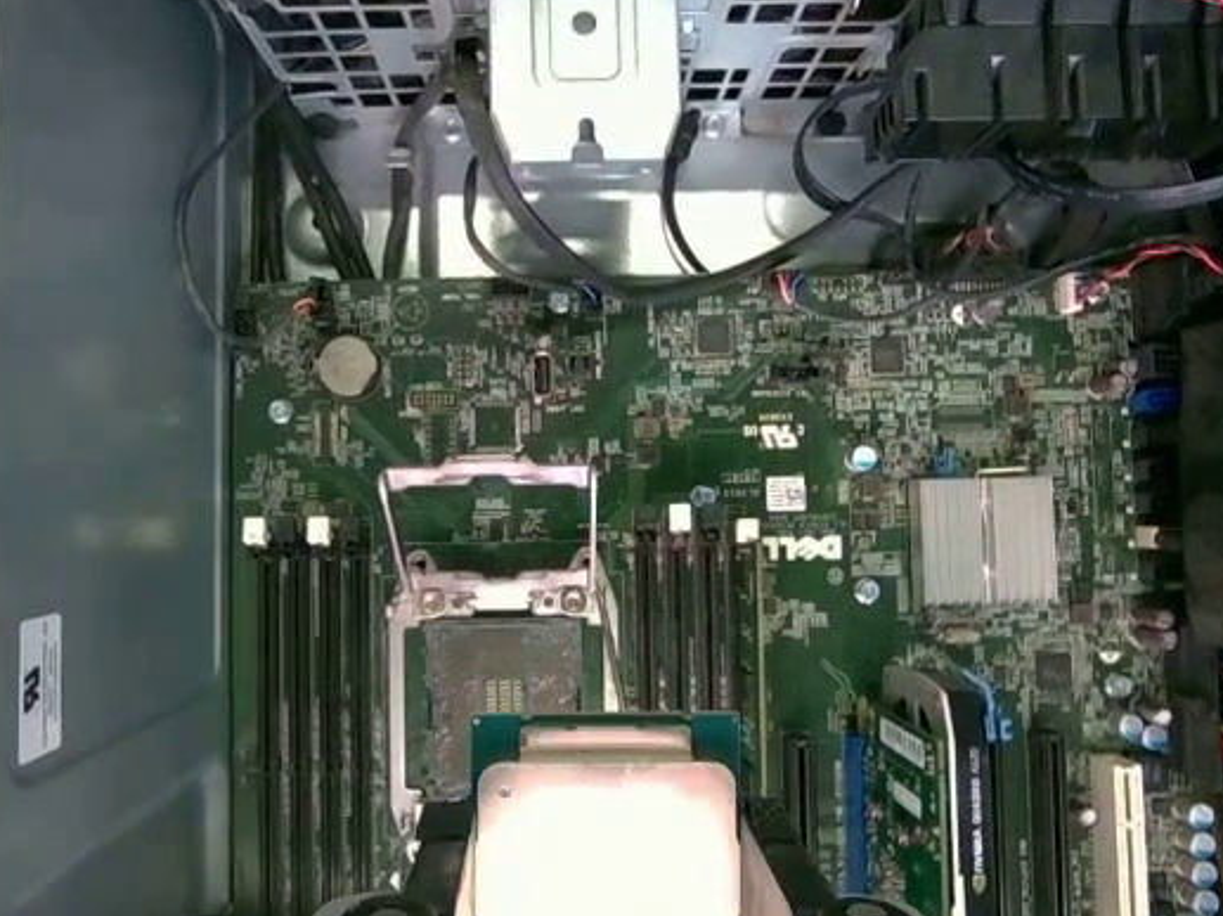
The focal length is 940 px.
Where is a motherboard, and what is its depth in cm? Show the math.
Position in the image: (855, 536)
Endpoints: (233, 619), (1172, 628)
Span in pixels = √((1172 − 233)² + (628 − 619)²) = 939 px
Real span ≈ 30.6 cm
Distance from the camera = focal length × real span ÷ span in pixels = 940 × 30.6 ÷ 939 = 30.6 cm
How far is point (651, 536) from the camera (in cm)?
30.6
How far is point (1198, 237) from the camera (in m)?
0.278
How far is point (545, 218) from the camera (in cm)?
33.2
